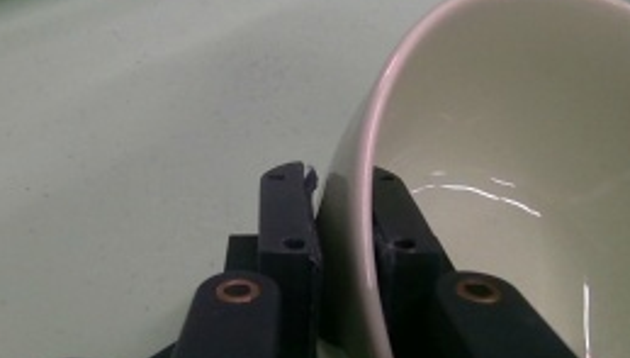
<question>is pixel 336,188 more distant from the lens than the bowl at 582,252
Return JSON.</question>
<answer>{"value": false}</answer>
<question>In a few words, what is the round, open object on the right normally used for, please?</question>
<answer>Holding or serving food</answer>
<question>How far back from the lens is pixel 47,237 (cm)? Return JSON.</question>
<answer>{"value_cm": 11.5}</answer>
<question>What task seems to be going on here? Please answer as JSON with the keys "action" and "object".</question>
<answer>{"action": "grasping by the rim", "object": "bowl"}</answer>
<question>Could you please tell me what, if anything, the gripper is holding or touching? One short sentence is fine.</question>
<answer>The gripper has its fingers on either side of the rim of a pale, glossy bowl.</answer>
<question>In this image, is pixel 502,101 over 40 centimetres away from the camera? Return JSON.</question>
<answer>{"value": false}</answer>
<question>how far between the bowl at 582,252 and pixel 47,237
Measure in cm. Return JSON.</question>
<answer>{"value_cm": 16.0}</answer>
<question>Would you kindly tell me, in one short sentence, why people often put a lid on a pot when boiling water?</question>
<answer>A lid traps heat, so the water boils sooner.</answer>
